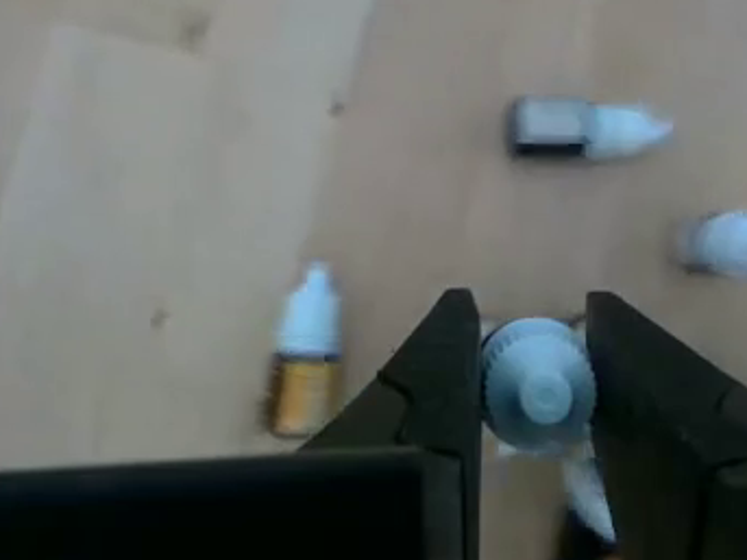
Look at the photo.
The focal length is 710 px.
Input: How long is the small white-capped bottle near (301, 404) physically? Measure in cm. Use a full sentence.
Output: The object referred to as the small white-capped bottle near (301, 404) is roughly 5 centimetres long.
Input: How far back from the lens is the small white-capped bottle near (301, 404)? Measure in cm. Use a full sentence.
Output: Measured from the camera, the small white-capped bottle near (301, 404) is 19 centimetres away.
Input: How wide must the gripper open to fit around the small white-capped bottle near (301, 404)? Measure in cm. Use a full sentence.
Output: Side to side, the width of the small white-capped bottle near (301, 404) is about 2 centimetres.
